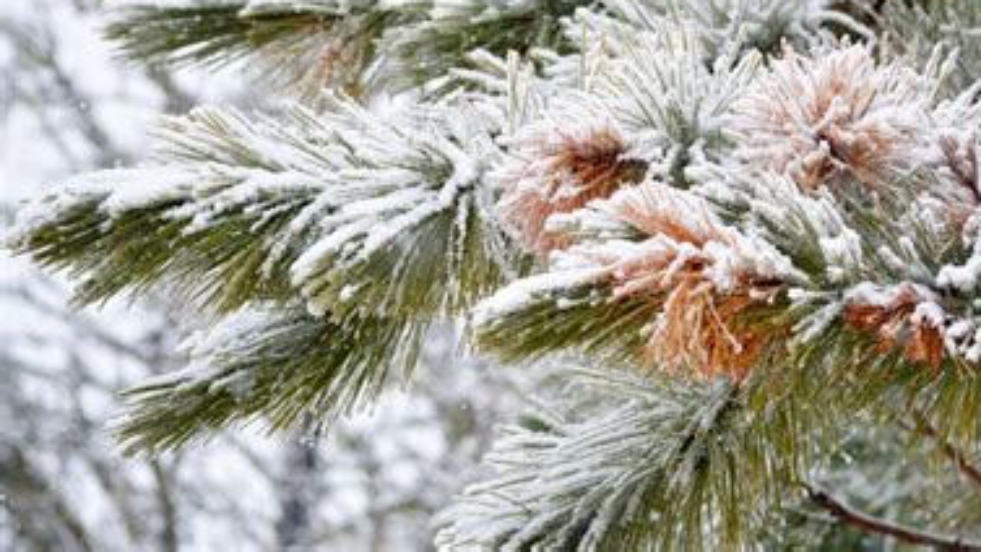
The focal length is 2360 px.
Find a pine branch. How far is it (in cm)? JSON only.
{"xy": [284, 217], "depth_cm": 143.2}
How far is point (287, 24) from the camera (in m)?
2.053
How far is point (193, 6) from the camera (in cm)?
204.2
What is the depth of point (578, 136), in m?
1.342
